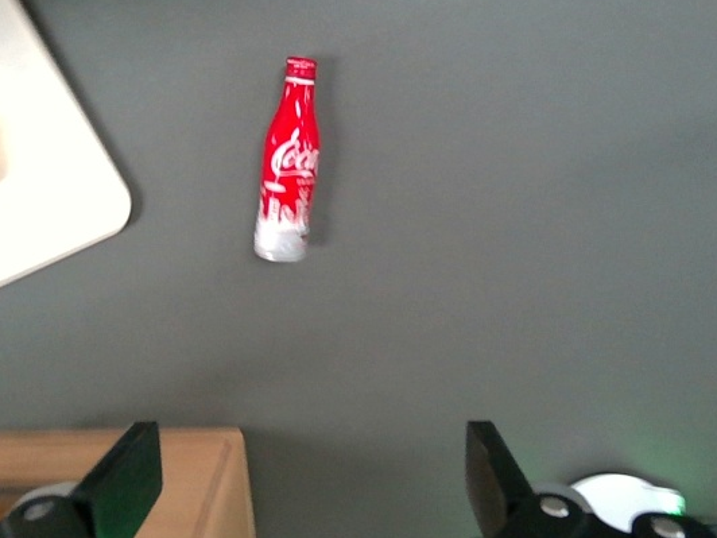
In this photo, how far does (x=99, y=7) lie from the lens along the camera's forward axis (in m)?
0.440

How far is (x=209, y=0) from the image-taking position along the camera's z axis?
1.455ft

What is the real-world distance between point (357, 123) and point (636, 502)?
22.21 inches

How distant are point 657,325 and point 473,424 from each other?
1.772ft

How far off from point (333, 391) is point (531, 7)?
43.6 cm

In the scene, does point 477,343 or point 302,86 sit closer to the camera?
point 302,86

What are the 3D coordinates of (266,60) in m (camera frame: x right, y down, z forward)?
(-0.084, -0.191, 0.464)

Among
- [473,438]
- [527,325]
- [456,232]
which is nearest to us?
[473,438]

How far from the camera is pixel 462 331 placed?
22.59 inches

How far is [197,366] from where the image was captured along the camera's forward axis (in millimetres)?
570

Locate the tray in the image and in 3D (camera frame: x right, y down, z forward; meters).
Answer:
(31, 109), at (-0.304, -0.148, 0.464)

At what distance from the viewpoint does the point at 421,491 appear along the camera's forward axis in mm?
651

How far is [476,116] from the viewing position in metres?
0.493

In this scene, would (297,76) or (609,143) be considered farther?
(609,143)

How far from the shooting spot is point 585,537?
0.092 m

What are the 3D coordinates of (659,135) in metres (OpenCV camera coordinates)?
(0.293, -0.130, 0.509)

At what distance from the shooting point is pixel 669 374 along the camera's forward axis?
23.96 inches

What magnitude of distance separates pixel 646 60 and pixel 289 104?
334 mm
